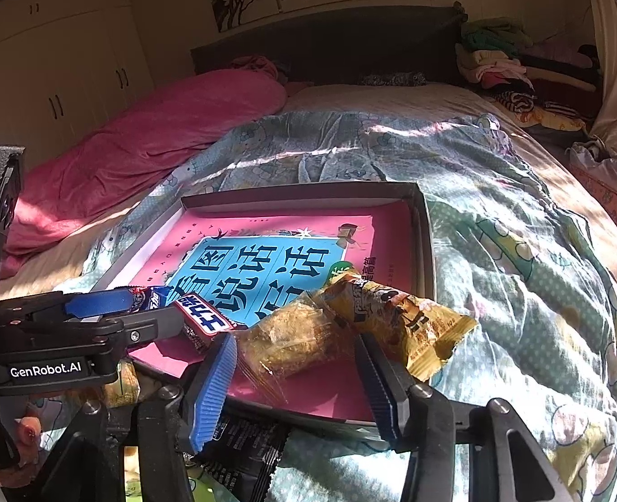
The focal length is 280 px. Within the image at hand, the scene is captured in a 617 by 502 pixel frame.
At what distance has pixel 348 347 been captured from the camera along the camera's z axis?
0.482 feet

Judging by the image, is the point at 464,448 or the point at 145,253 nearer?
the point at 464,448

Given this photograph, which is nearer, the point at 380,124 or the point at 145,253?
the point at 145,253

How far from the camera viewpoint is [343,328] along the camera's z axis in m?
0.151

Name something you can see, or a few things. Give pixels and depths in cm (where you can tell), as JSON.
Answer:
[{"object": "black packet", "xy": [246, 459], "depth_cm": 10.6}, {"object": "yellow snack bag", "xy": [394, 315], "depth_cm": 11.4}, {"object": "clear-wrapped pastry", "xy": [296, 342]}]

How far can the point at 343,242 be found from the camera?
25.0cm

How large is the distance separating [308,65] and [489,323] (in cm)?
207.6

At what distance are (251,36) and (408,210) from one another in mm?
2259

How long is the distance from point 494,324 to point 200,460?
19.6cm

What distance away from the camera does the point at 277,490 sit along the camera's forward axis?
0.105 meters

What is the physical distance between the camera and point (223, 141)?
0.610 meters

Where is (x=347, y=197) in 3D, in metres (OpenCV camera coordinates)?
(0.041, -0.057, 0.288)

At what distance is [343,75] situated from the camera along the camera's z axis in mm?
1636

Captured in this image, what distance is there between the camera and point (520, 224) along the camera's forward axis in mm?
233

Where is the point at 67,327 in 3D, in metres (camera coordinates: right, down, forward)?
(-0.106, 0.032, 0.084)

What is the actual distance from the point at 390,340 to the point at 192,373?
82 mm

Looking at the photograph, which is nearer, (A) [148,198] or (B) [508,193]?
(B) [508,193]

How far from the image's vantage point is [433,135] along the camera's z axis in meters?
0.470
